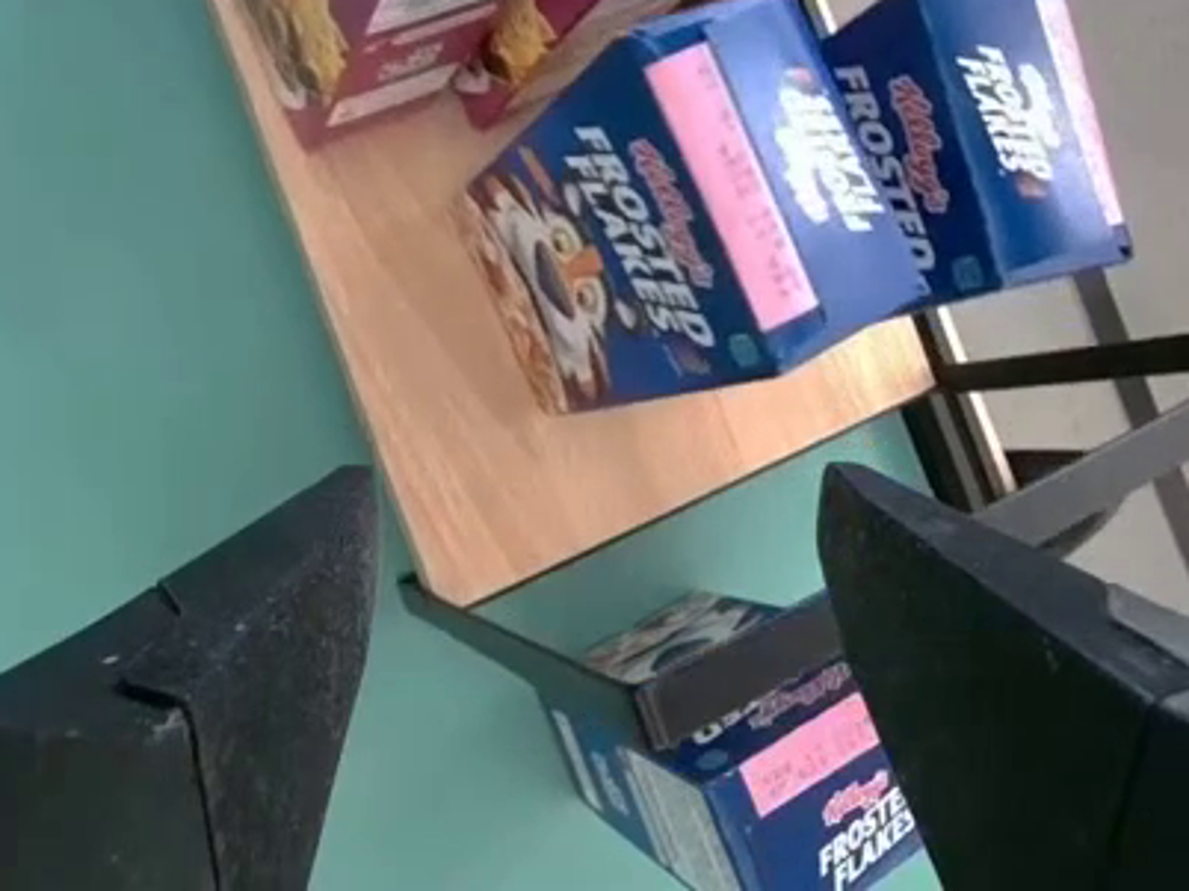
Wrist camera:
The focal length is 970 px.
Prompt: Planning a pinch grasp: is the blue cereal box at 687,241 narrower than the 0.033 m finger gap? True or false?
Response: false

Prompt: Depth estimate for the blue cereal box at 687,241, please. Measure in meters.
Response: roughly 0.198 m

